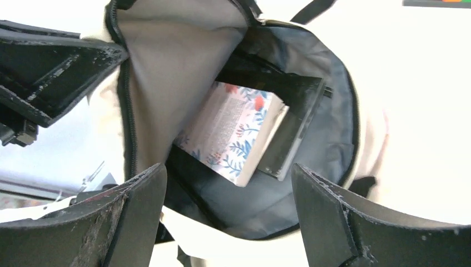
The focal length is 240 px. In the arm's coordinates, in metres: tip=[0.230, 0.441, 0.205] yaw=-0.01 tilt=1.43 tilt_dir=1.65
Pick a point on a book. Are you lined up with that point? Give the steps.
Book: pixel (228, 134)
Where the gripper would land if it went straight down: (319, 220)
Gap right in the image ≈ -0.092 m
Gap up in the image ≈ 0.119 m
Image right, in the arm's axes = (cos(yaw), sin(yaw)) = (cos(-0.01), sin(-0.01)) = (1.000, -0.010)
Image up, in the arm's axes = (-sin(yaw), cos(yaw)) = (0.010, 1.000)
Move = gap right * image right + gap up * image up = -0.092 * (1.000, -0.010) + 0.119 * (0.010, 1.000) = (-0.091, 0.120) m
New position = tip + move = (0.230, 0.441) + (-0.091, 0.120) = (0.139, 0.561) m
Length of the move = sqrt((-0.091)^2 + 0.120^2) = 0.151 m
Lined up (within 0.02 m)? 0.151 >= 0.02, so no
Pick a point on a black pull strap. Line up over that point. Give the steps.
Black pull strap: pixel (309, 15)
Where the gripper would land if it went straight down: (319, 220)
Gap right in the image ≈ 0.052 m (as if seen from straight overhead; perspective puts the point's pixel left of the landing spot)
Gap up in the image ≈ 0.334 m
Image right, in the arm's axes = (cos(yaw), sin(yaw)) = (cos(-0.01), sin(-0.01)) = (1.000, -0.010)
Image up, in the arm's axes = (-sin(yaw), cos(yaw)) = (0.010, 1.000)
Move = gap right * image right + gap up * image up = 0.052 * (1.000, -0.010) + 0.334 * (0.010, 1.000) = (0.055, 0.333) m
New position = tip + move = (0.230, 0.441) + (0.055, 0.333) = (0.285, 0.774) m
Length of the move = sqrt(0.055^2 + 0.333^2) = 0.338 m
Lined up already (within 0.02 m)? 0.338 >= 0.02, so no
